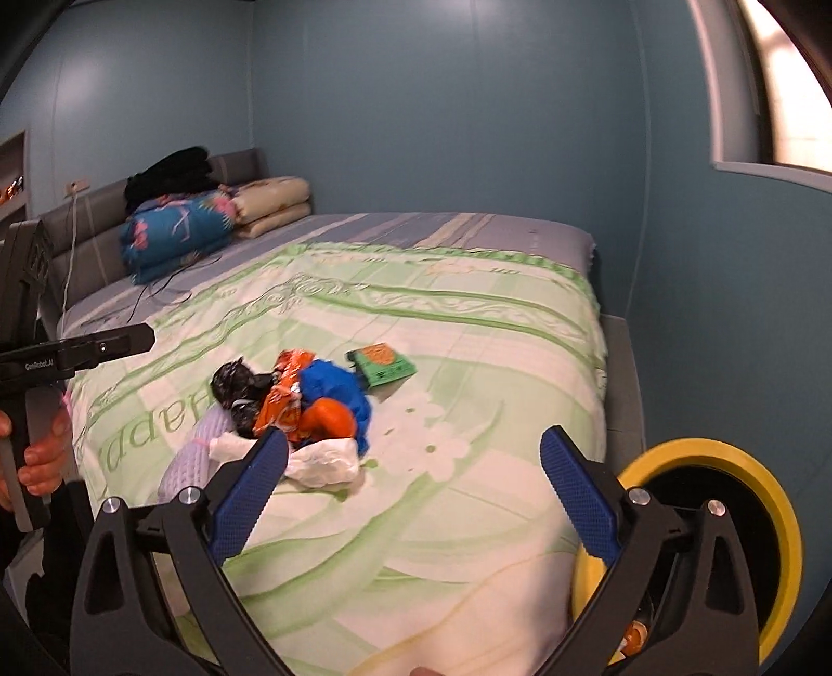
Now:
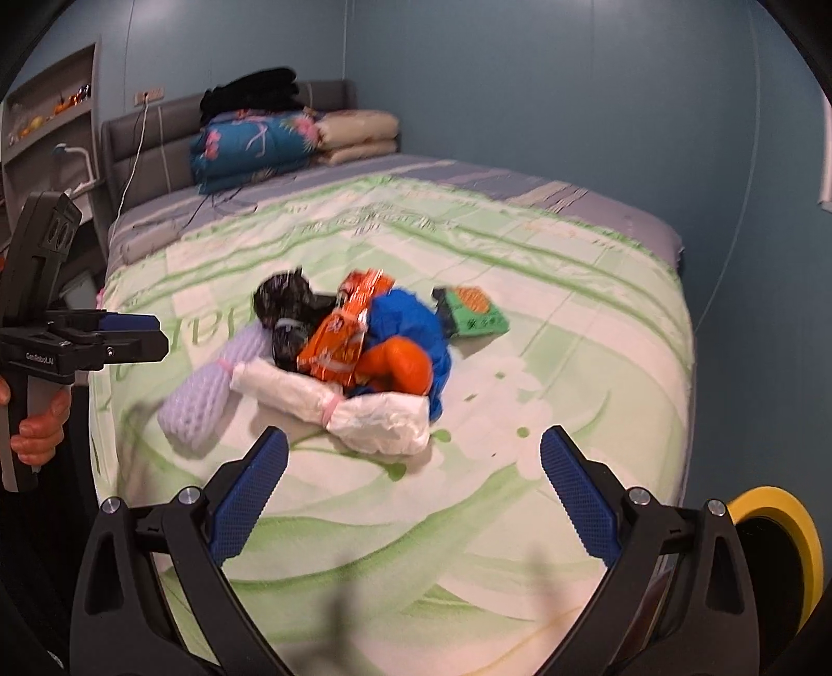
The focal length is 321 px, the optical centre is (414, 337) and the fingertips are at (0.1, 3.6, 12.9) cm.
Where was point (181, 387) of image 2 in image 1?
[171, 465]
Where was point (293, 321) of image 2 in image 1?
[244, 400]
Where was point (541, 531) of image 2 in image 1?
[455, 516]
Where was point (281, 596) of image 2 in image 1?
[275, 599]
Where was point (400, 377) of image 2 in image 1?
[329, 427]
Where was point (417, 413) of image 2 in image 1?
[344, 449]
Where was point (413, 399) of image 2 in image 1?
[340, 441]
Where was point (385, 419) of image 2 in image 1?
[321, 457]
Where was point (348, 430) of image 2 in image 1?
[301, 473]
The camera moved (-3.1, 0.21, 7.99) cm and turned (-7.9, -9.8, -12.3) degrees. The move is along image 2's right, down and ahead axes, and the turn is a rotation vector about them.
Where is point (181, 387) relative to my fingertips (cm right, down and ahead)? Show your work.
Match in image 1: (171, 465)
Lens distortion: too large to triangulate
Estimated depth ≈ 20.0 cm
Right of the camera ≈ -18.3 cm
Down from the camera ≈ 3.9 cm
From the fingertips = (right, down, depth) − fingertips = (-18.3, 3.9, 20.0) − (0.1, 3.6, 12.9) = (-18.4, 0.3, 7.1) cm
Between the fingers? no
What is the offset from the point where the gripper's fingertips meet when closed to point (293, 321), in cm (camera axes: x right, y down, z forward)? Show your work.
Match in image 1: (244, 400)
Lens distortion: too large to triangulate
Estimated depth ≈ 26.2 cm
Right of the camera ≈ -10.5 cm
Down from the camera ≈ -1.4 cm
From the fingertips = (right, down, depth) − fingertips = (-10.5, -1.4, 26.2) − (0.1, 3.6, 12.9) = (-10.6, -5.0, 13.3) cm
Between the fingers? no
